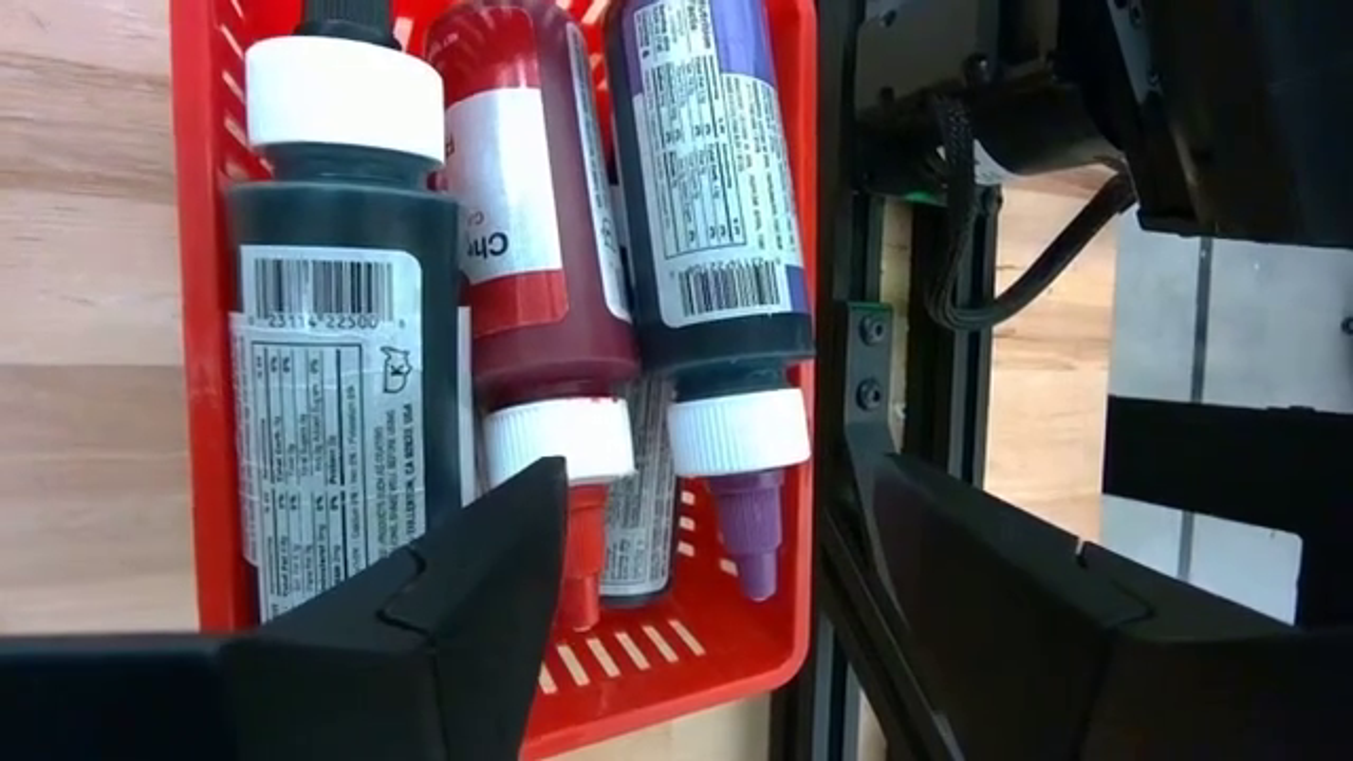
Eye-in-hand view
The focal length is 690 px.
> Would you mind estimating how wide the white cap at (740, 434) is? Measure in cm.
Approximately 1.4 cm.
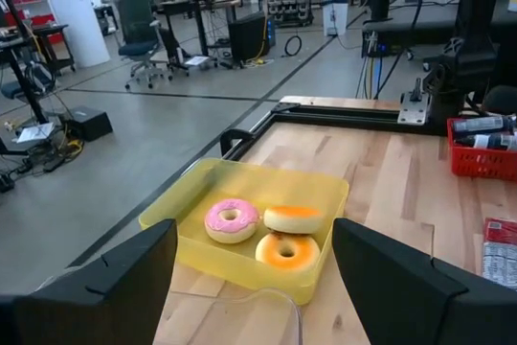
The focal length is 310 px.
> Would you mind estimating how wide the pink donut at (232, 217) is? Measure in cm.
Approximately 7.9 cm.
